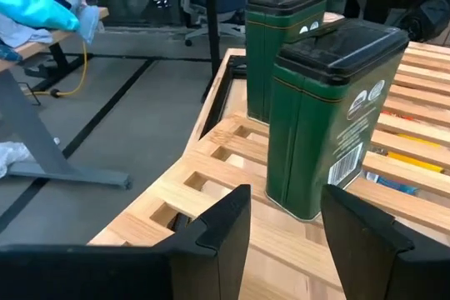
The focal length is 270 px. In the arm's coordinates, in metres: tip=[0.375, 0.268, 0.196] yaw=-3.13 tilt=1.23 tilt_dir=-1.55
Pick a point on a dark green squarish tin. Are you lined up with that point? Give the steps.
Dark green squarish tin: at (332, 117)
Going straight down, the gripper lands at: (279, 238)
Offset right in the picture ≈ 0.020 m
Offset up in the picture ≈ 0.015 m
Picture right, in the arm's axes = (cos(yaw), sin(yaw)) = (cos(-3.13), sin(-3.13)) = (-1.000, -0.012)
Picture up, in the arm's axes = (-sin(yaw), cos(yaw)) = (0.012, -1.000)
Move = offset right × picture right + offset up × picture up = 0.020 × (-1.000, -0.012) + 0.015 × (0.012, -1.000) = (-0.020, -0.015) m
Target = tip + move = (0.375, 0.268) + (-0.020, -0.015) = (0.355, 0.253) m
Length of the move = √((-0.020)² + (-0.015)²) = 0.025 m
Lined up (within 0.02 m)? 0.025 ≥ 0.02, so no
